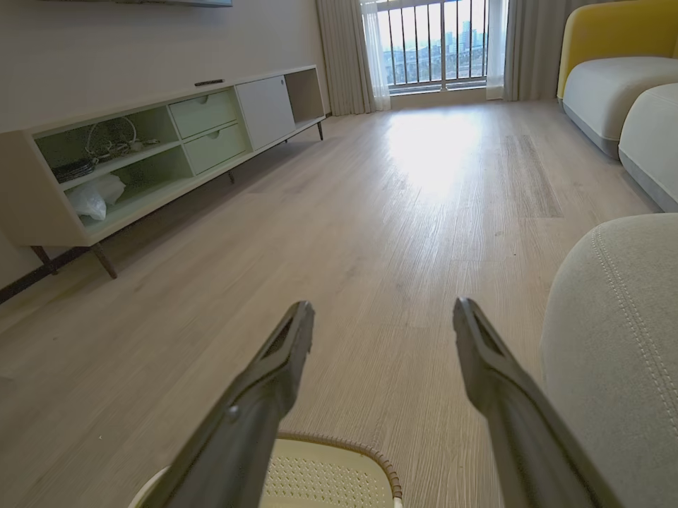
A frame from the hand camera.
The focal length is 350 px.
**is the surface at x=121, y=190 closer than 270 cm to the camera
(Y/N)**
Y.

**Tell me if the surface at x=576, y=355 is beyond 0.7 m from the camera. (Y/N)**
N.

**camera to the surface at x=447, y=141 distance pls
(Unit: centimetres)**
213.5 cm.

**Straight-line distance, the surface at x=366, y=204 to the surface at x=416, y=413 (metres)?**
0.995 m.

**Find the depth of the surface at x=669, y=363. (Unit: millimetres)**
226 mm.

